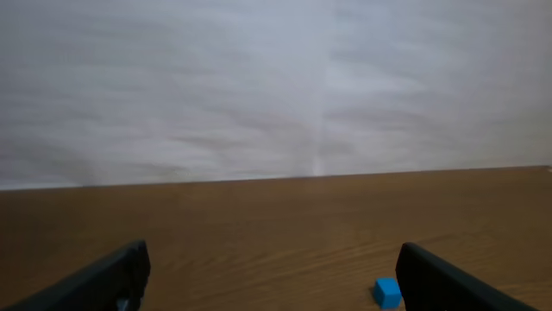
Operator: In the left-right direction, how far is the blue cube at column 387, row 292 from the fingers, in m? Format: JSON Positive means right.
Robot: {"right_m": 0.143}
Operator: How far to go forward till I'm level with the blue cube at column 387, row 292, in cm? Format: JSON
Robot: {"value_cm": 18.5}
